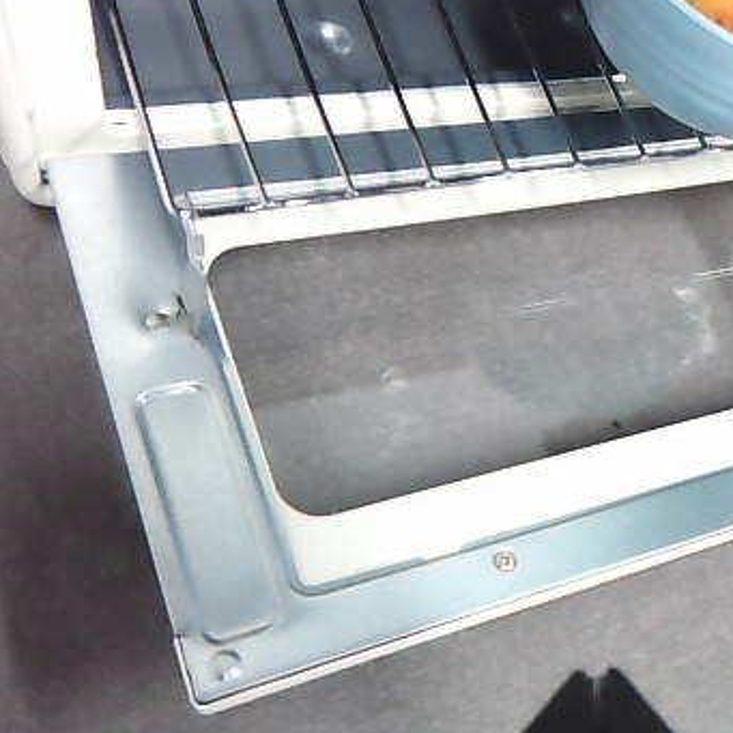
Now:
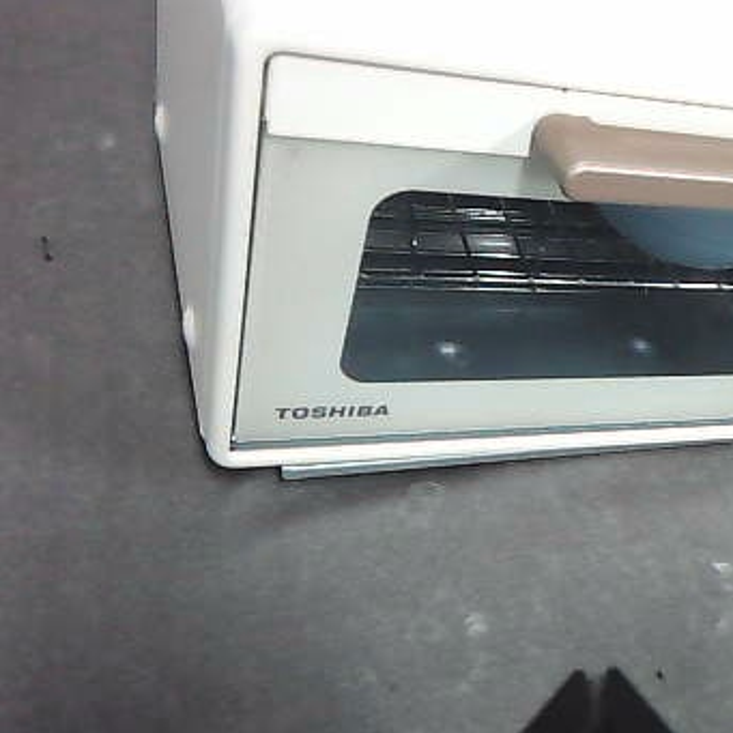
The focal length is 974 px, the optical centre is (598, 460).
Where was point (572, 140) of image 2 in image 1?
out of view
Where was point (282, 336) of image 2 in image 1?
[66, 10]
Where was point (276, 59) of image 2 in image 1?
out of view
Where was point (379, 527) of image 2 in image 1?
[264, 270]
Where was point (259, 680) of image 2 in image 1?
hidden
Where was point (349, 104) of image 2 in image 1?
out of view
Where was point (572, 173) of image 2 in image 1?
out of view
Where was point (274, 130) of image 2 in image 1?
out of view
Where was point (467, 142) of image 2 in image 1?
out of view
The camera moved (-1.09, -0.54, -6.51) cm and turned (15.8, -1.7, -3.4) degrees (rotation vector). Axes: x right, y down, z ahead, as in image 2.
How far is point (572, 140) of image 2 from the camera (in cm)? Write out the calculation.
In image 1: out of view, so can't triangulate
Depth ≈ 27.8 cm
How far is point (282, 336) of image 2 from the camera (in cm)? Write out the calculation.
In image 1: (66, 10)
Lens distortion: small
With the camera's turn undone = (66, 10) rotated by (-15.8, 1.7, 3.4) degrees = (163, 284)
Shift in x = 163 - 282 = -119 px
Pixels from centre = 163 - 598 = -435 px
Depth = (focal length × move right - pixels from centre × move ahead) / shift = (974 × (-1.09) - (-435) × (-6.51)) / (-119) = (-1061.66 - 2831.85) / (-119) = -3893.51 / (-119) = 32.7 cm
